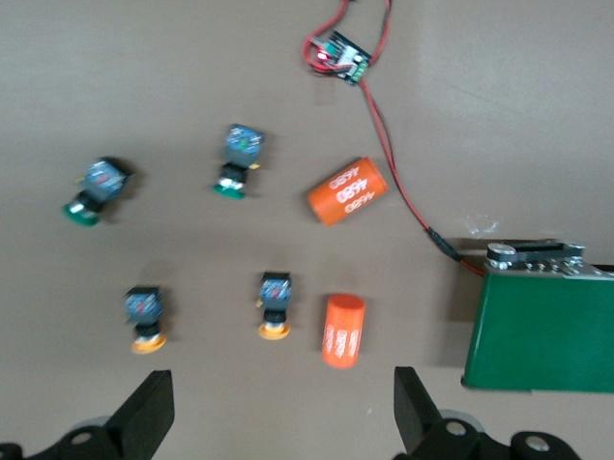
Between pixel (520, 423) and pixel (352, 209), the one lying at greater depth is pixel (520, 423).
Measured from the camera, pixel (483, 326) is 42.1 centimeters away.
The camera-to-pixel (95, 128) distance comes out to 42.3 centimeters.
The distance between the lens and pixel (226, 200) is 44.8 centimeters.
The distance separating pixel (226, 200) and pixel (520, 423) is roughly 53.3 centimeters.
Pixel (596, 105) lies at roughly 41.4 centimeters from the camera.
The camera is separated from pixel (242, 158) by 40.6 centimeters.
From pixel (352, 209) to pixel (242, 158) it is 13.1 centimeters.
